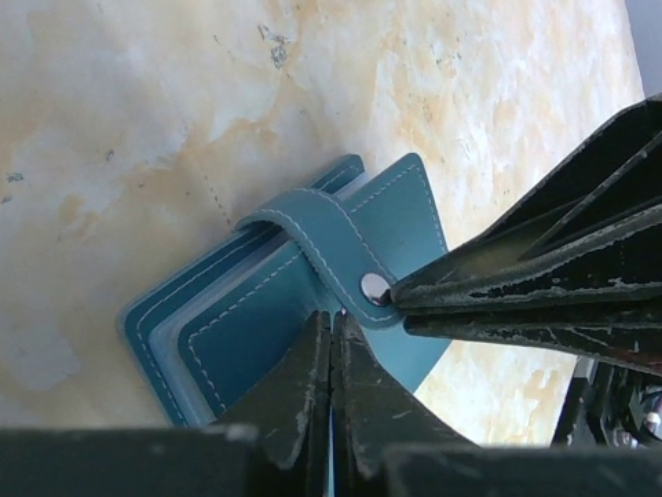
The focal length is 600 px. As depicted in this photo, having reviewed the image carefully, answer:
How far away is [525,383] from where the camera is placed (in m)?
0.314

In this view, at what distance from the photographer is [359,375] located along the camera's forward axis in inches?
3.95

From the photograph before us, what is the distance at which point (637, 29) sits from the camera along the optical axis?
1.965 ft

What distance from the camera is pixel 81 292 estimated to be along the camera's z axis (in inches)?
5.08

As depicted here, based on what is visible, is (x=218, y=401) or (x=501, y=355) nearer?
(x=218, y=401)

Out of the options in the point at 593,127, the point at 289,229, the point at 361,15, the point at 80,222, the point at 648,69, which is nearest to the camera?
the point at 80,222

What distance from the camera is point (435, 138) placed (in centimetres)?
25.2

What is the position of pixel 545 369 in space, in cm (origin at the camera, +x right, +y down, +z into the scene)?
(12.1, 6.8, 33.5)

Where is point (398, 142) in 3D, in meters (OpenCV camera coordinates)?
(0.026, -0.041, 0.229)

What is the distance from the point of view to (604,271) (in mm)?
110

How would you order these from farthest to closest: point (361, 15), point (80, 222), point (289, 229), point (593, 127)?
point (593, 127), point (361, 15), point (289, 229), point (80, 222)

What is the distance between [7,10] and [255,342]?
0.285 ft

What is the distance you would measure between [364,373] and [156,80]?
0.092m

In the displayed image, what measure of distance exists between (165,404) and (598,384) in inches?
13.30

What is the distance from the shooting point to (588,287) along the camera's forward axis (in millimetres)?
113

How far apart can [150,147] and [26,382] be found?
60mm

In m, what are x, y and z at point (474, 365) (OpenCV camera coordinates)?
(0.065, 0.053, 0.270)

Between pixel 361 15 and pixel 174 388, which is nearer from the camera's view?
pixel 174 388

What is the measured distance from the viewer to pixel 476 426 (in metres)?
0.269

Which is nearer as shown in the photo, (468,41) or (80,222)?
(80,222)

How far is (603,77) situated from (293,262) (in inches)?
15.90

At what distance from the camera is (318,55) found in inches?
7.67

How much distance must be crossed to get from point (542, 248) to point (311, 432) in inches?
2.96
